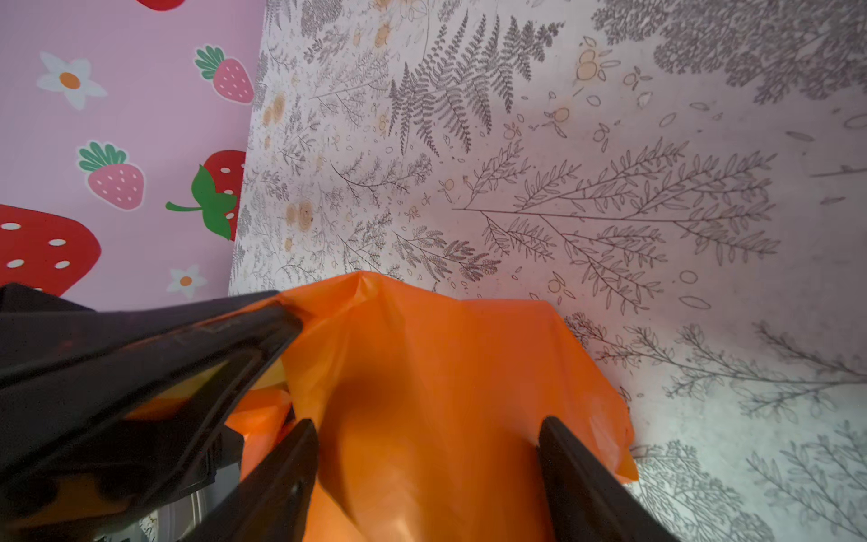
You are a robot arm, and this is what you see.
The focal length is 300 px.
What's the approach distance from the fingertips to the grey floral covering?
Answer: 113 mm.
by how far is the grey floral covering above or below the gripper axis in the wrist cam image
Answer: 62 mm up.
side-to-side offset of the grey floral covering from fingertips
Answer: 101 mm right.
